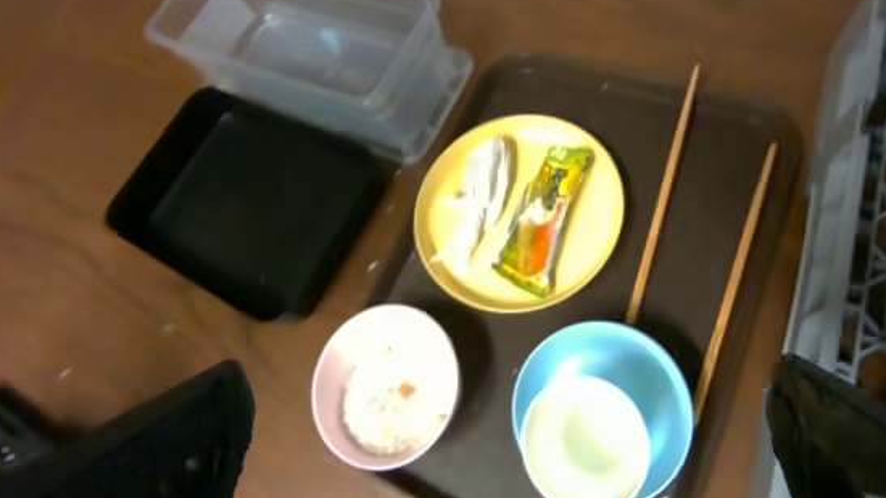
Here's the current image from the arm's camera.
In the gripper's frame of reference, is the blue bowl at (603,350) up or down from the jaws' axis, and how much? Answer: The gripper should go 17.3 cm down.
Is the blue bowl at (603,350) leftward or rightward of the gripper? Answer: The answer is right.
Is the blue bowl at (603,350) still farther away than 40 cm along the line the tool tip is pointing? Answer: No.
